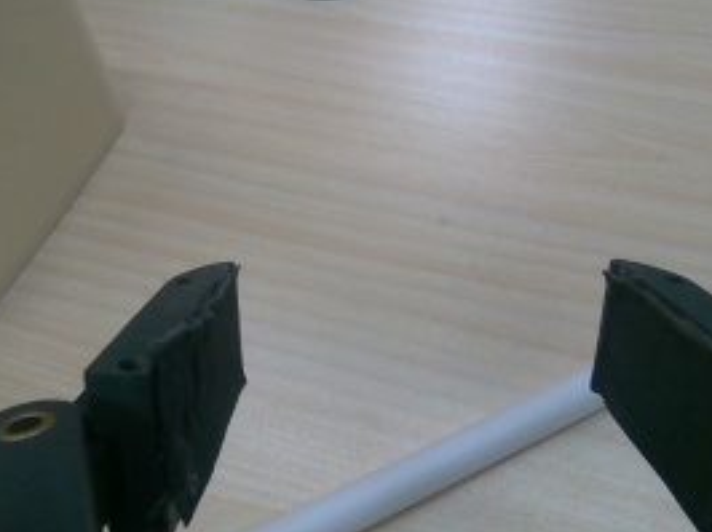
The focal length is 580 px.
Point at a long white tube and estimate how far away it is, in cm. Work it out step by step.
Pixel: (402, 482)
Opposite edges: (375, 471), (394, 511)
Apparent size = sqrt((394 - 375)^2 + (511 - 471)^2) = 44 px
Physical size: about 1.2 cm
Depth = focal length * physical size / apparent size = 580 * 1.2 / 44 = 15.8 cm
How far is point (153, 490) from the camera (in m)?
0.07
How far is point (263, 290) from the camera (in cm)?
20.2
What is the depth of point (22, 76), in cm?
18.8
